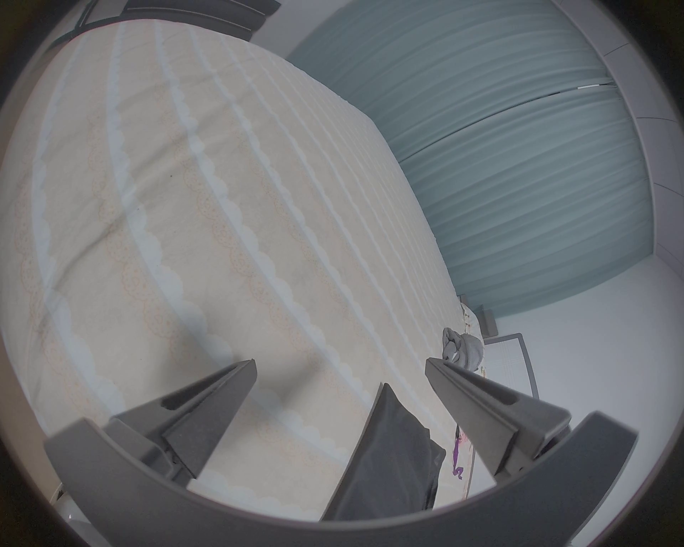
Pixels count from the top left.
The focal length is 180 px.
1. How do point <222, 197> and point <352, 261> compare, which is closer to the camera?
point <222, 197>
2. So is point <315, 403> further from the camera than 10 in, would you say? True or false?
false
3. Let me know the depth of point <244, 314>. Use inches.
approx. 5 in
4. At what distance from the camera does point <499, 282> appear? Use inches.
approx. 53 in
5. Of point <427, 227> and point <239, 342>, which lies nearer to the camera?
point <239, 342>
